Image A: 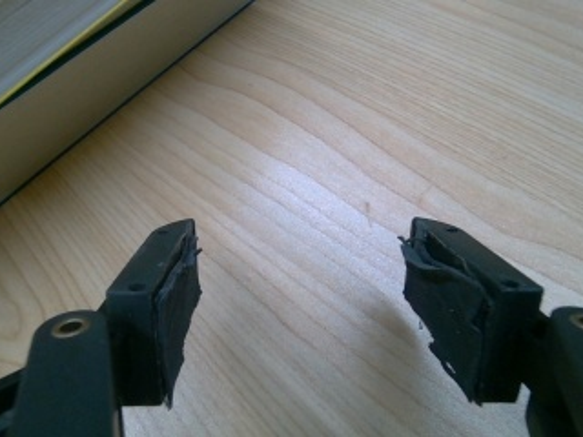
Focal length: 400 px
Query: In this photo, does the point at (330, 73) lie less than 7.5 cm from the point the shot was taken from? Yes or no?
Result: No
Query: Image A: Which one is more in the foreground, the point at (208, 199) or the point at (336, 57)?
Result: The point at (208, 199)
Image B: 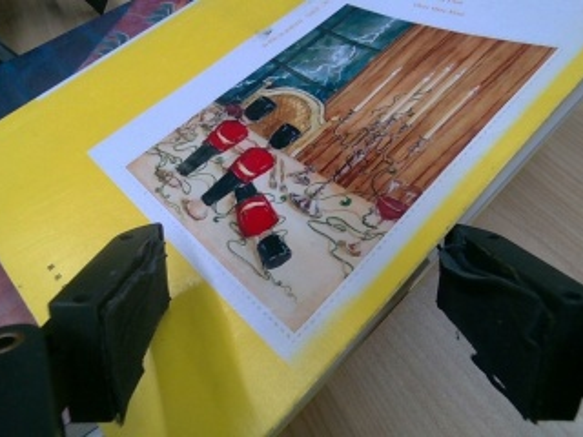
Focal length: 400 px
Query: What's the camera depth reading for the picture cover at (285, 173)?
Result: Approximately 11.1 cm
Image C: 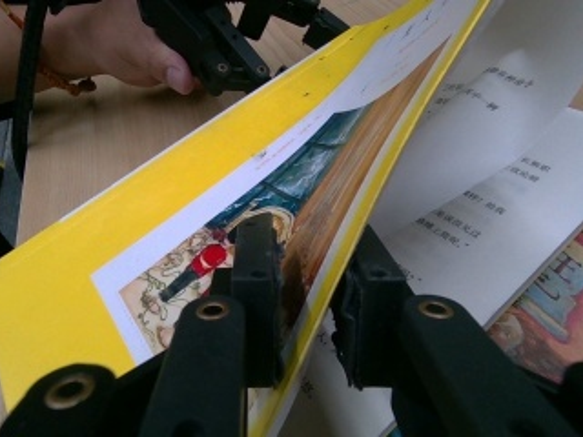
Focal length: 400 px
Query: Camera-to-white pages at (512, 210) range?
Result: Approximately 20.5 cm
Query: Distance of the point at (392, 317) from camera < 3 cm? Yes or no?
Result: No
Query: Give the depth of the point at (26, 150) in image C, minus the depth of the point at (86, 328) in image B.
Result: 25.5 cm
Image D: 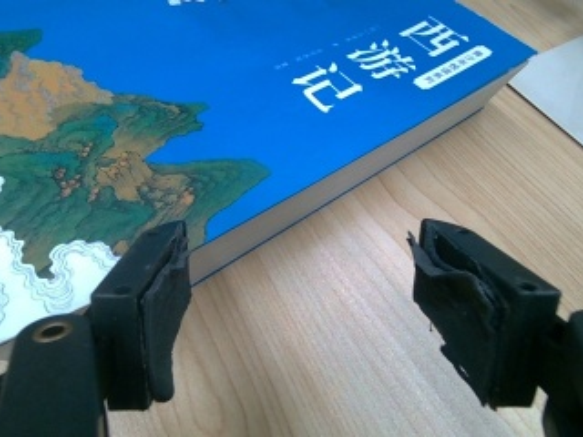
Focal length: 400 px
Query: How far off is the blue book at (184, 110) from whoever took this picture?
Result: Approximately 14.9 cm
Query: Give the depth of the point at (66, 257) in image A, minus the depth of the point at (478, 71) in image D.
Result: -5.0 cm
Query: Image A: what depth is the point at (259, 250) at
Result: Approximately 12.7 cm
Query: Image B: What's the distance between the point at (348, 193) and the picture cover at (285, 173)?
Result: Approximately 2.0 cm
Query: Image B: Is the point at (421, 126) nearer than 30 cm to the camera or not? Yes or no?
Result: Yes
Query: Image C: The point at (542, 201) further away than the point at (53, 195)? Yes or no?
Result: No
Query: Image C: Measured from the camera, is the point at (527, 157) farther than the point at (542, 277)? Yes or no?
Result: Yes
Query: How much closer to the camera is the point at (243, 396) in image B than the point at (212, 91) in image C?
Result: 13.4 cm
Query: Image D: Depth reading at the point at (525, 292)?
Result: Approximately 6.9 cm
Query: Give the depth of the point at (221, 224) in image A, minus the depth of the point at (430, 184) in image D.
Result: -6.0 cm
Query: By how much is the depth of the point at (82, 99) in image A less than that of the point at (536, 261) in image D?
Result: 3.3 cm
